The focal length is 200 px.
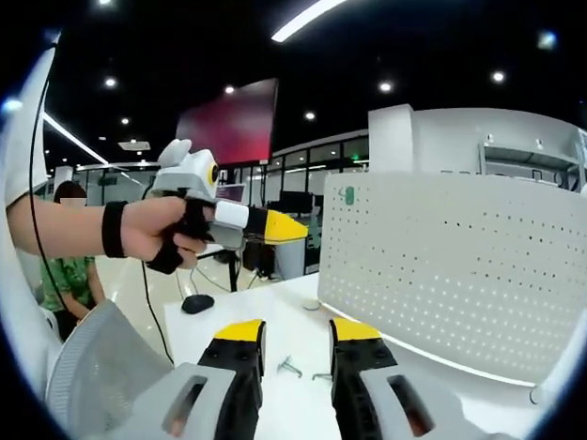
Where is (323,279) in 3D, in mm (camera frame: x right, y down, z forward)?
(85, 168, 541)

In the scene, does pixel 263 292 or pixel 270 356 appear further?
pixel 263 292

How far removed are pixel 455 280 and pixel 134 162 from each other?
6.980 m

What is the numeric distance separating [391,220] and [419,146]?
8.916 feet

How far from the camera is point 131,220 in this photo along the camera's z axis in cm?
15.1

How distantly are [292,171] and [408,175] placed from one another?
5082mm

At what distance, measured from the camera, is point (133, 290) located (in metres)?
1.794

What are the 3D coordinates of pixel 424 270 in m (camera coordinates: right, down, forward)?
(0.251, 0.095, 0.310)

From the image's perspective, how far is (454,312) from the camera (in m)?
0.248

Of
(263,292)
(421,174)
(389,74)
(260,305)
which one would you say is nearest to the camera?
(421,174)

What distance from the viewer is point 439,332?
0.265 meters

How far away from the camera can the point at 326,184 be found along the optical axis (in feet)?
1.719

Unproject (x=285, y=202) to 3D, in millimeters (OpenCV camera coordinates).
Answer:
(-119, -282, 3127)

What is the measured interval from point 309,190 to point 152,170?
489.0 centimetres

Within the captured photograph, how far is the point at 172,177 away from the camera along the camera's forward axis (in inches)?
7.19

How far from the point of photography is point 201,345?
32.3cm

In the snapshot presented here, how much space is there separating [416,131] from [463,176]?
2.779 metres

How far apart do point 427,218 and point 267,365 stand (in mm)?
408

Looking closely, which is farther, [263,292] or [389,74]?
[389,74]

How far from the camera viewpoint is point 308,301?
0.559 m

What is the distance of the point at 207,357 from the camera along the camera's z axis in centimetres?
6.5

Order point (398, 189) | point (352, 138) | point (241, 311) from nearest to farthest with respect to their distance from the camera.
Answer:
point (398, 189) → point (241, 311) → point (352, 138)

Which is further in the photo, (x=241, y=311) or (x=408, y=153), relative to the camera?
(x=408, y=153)
